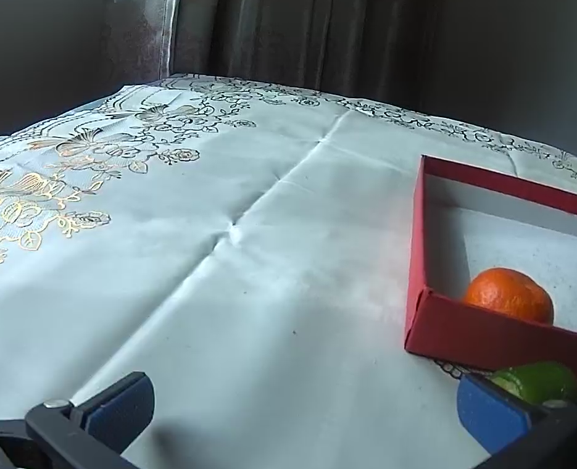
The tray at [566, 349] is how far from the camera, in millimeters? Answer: 169 millimeters from the camera.
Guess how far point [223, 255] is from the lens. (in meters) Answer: It's 0.251 meters away.
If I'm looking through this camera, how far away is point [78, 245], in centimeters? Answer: 24.4 centimeters.
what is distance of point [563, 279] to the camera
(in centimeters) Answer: Roughly 26.4 centimeters from the viewpoint.
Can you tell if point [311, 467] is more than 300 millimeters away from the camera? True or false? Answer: false
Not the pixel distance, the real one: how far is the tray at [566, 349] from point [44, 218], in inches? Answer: That's roughly 11.8 inches.
